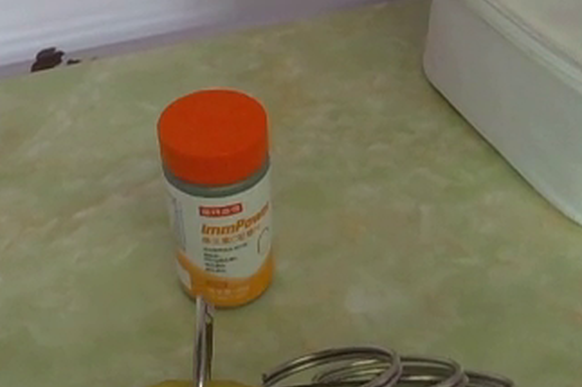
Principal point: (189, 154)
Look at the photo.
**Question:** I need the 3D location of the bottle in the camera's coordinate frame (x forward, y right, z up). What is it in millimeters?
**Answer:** (324, 12, 12)

